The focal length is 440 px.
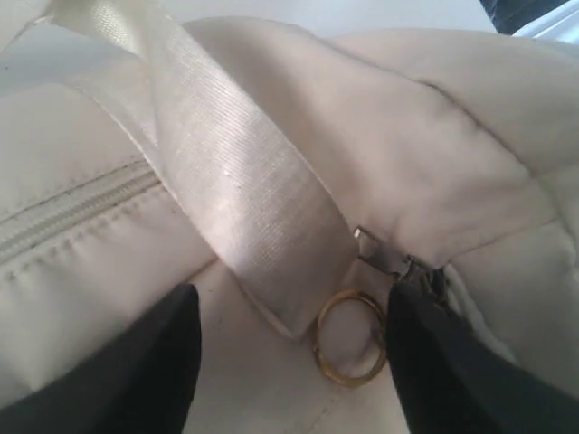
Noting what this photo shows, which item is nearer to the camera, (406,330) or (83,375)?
(83,375)

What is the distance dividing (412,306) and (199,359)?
54 mm

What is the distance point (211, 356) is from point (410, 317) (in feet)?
0.210

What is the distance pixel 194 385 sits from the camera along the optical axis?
10.8 cm

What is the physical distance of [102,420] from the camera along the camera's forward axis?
0.062 meters

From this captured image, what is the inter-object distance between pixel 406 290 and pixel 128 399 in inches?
2.67

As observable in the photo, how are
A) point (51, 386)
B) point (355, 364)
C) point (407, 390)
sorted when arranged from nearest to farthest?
point (51, 386)
point (407, 390)
point (355, 364)

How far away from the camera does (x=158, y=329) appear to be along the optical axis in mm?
90

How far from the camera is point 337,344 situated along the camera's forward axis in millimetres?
153

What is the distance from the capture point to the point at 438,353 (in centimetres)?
8.4

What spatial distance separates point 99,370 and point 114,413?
0.045 feet

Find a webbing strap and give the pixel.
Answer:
(236, 181)

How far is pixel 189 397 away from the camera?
0.105 metres

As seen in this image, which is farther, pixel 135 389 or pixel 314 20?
pixel 314 20

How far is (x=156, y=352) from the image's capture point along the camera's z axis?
0.274 ft

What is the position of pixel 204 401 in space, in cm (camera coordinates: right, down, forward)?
(-2.4, 5.9, 12.9)

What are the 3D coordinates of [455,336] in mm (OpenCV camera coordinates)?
(33, 28, 89)

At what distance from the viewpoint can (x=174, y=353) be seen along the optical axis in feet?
0.298
